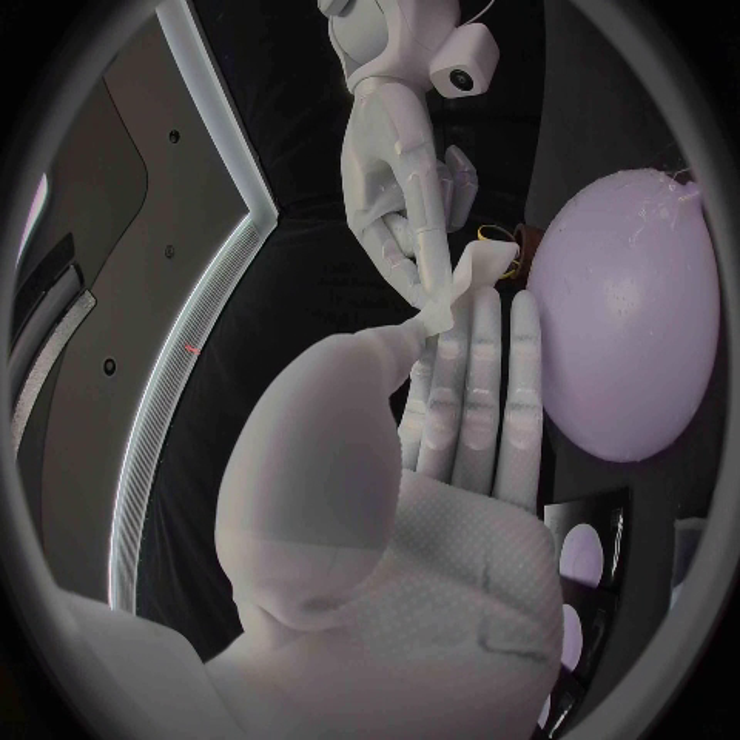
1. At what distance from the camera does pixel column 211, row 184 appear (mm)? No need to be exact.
818
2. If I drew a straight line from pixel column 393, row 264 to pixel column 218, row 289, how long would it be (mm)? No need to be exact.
1404
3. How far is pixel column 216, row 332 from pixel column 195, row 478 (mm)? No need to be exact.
702
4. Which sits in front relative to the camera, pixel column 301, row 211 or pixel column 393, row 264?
pixel column 393, row 264
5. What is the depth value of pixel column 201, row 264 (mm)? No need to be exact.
943
